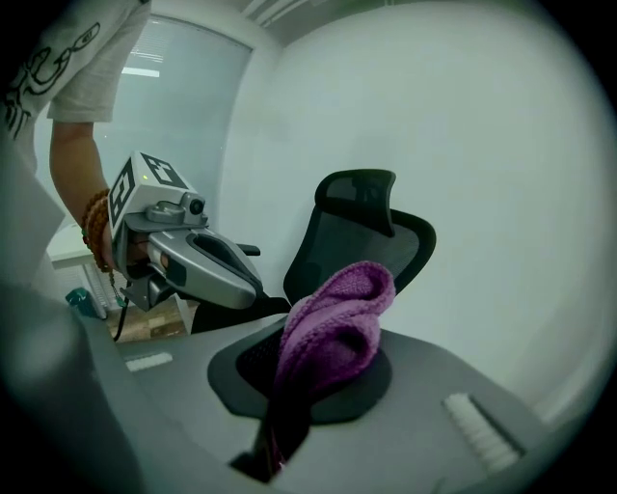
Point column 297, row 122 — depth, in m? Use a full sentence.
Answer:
From the lens, point column 297, row 122 is about 0.878 meters away.
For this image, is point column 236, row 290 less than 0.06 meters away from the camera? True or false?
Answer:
false
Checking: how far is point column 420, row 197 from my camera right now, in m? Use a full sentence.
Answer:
The distance from the camera to point column 420, row 197 is 0.536 meters.
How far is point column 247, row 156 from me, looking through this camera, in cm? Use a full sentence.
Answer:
In camera coordinates, point column 247, row 156 has a depth of 120.8 centimeters.
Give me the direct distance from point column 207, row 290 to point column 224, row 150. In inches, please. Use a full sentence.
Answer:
Going straight from point column 207, row 290 to point column 224, row 150 covers 57.0 inches.
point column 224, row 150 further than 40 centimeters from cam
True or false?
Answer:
true
